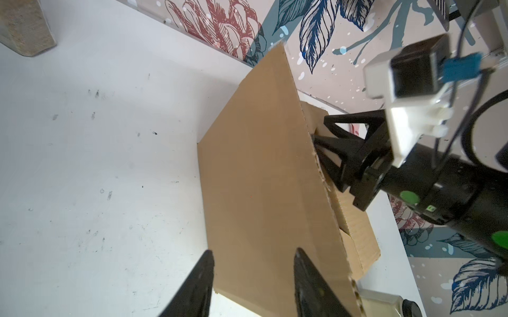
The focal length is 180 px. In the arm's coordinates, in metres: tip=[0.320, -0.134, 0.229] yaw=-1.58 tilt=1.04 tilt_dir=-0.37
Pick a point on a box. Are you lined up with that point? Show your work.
Box: at (256, 165)
Spot straight below the gripper: (172, 255)
Gap right in the picture ≈ 0.039 m
Gap up in the picture ≈ 0.078 m
Picture right, in the arm's axes = (cos(yaw), sin(yaw)) = (cos(-1.58), sin(-1.58)) = (-0.009, -1.000)
Picture up, in the arm's axes = (-sin(yaw), cos(yaw)) = (1.000, -0.009)
Move = gap right · picture right + gap up · picture up = 0.039 · (-0.009, -1.000) + 0.078 · (1.000, -0.009) = (0.078, -0.040) m
New position = tip + move = (0.320, -0.134) + (0.078, -0.040) = (0.398, -0.174) m
Length of the move = √(0.078² + (-0.040)²) = 0.088 m
Lined up (within 0.02 m)? 0.088 ≥ 0.02, so no
